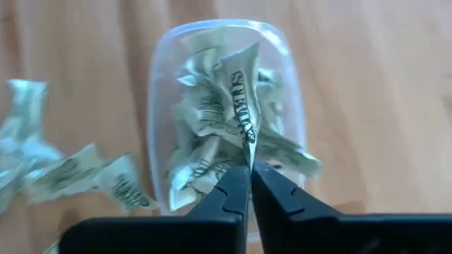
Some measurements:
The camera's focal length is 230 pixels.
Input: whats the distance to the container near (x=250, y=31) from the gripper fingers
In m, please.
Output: 0.105 m
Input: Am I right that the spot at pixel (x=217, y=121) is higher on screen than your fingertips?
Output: yes
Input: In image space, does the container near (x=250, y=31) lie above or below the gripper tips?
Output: above
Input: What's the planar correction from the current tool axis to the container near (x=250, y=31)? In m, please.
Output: 0.005 m right, 0.063 m up
